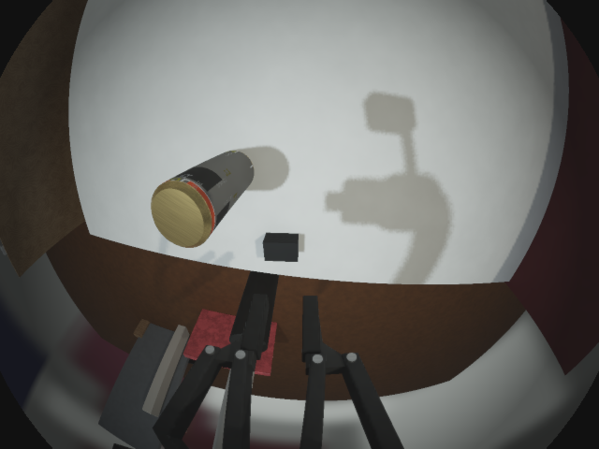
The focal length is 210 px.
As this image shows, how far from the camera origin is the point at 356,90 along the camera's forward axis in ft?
0.634

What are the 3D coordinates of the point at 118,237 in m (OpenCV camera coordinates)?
(-0.363, 0.025, 0.304)

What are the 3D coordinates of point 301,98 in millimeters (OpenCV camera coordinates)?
(3, -140, 202)

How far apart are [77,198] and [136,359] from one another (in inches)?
92.84

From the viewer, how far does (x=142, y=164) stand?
0.237 m

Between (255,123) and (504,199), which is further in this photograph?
(504,199)

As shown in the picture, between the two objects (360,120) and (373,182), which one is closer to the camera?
(360,120)

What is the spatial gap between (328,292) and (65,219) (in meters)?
1.554

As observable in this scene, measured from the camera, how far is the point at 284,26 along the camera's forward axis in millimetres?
158

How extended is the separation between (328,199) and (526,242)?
513mm

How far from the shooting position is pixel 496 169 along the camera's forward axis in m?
0.218

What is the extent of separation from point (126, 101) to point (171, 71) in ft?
0.300

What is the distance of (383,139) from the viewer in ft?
0.718

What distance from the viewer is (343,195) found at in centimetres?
25.5

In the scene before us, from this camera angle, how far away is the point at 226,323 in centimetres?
160.2

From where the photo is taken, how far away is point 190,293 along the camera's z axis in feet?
5.226
